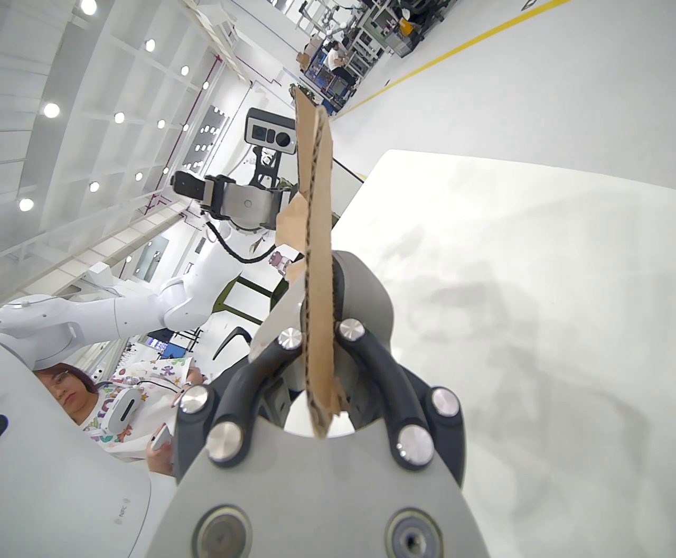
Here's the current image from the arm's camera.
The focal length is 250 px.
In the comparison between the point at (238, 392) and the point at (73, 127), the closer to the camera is the point at (238, 392).
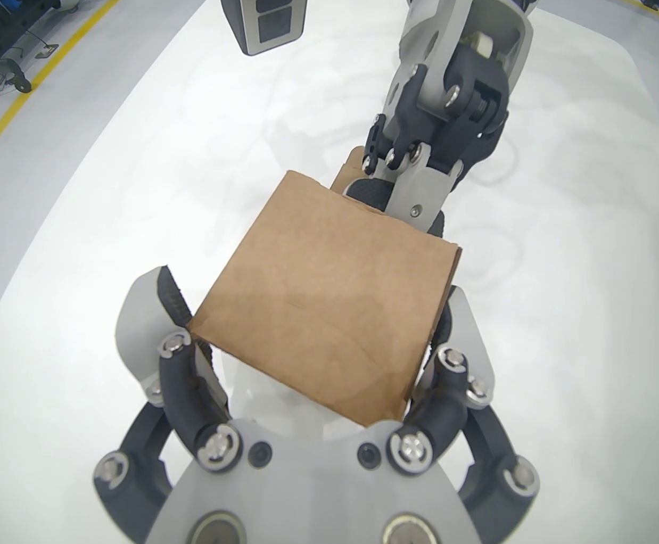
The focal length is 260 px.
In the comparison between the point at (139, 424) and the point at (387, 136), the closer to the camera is the point at (139, 424).
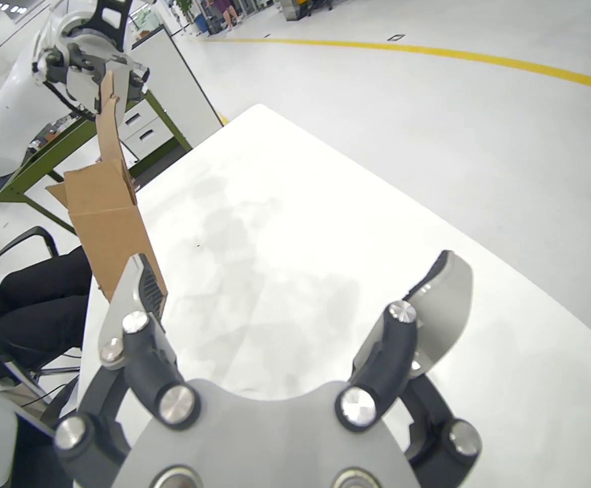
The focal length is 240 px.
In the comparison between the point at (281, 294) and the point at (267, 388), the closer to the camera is the point at (267, 388).
